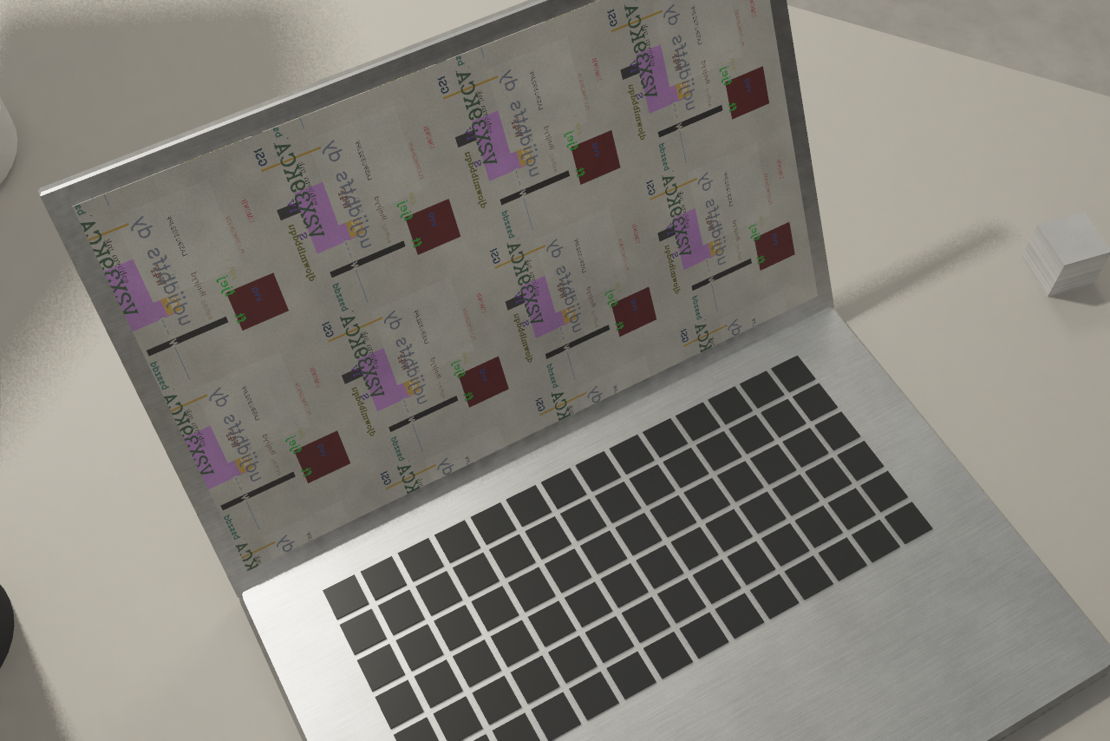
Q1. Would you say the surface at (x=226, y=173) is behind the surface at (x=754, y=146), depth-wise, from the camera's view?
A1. no

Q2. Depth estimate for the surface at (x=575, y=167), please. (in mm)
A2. 583

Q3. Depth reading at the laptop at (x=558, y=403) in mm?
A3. 628

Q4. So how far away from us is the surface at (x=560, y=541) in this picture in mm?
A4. 606

